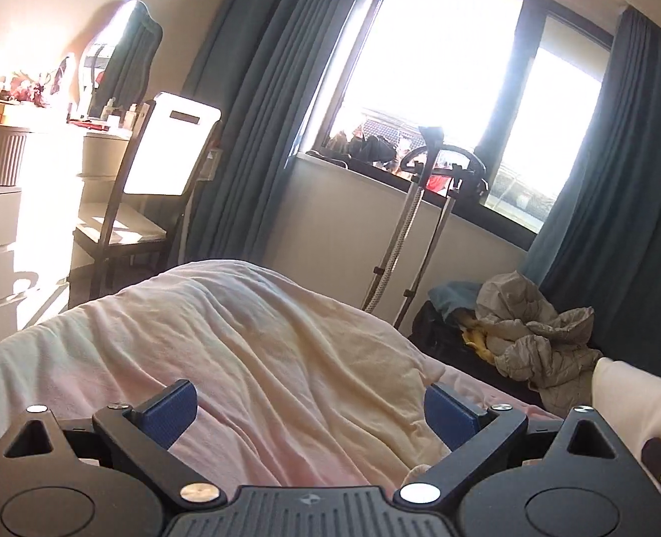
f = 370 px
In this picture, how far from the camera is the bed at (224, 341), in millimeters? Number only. 389
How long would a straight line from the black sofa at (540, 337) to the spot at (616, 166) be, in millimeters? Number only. black sofa not visible
